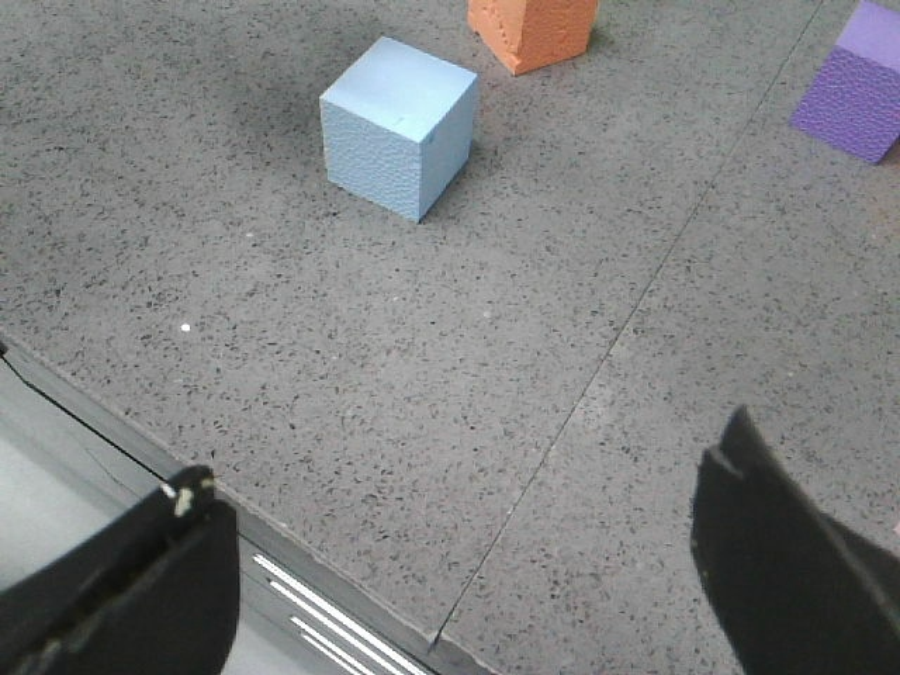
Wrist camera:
Operator: Give me the in-plane correction for aiming the gripper at the purple cube at (848,108).
1. 23.9 cm to the left / 4.3 cm up
2. 23.9 cm to the right / 4.3 cm down
3. 23.9 cm to the left / 4.3 cm down
4. 23.9 cm to the right / 4.3 cm up
Robot: 4.
